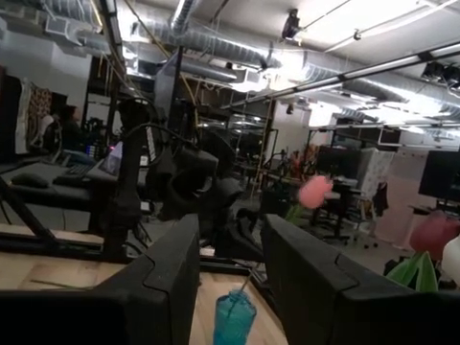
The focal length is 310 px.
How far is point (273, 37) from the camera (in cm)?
461.0
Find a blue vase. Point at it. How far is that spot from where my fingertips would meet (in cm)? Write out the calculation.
Where the fingertips would meet: pixel (233, 227), depth ≈ 10.9 cm
Blue vase: pixel (236, 310), depth ≈ 50.1 cm
Ahead = object depth − fingertip depth = 50.1 − 10.9 = 39.2 cm
Right of the fingertips ≈ 4.2 cm
Down from the fingertips ≈ 20.3 cm
Total distance = √(ahead² + right² + down²) = √(39.2² + 4.2² + 20.3²) = 44.3 cm
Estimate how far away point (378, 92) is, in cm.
513.7
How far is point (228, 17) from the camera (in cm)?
435.9
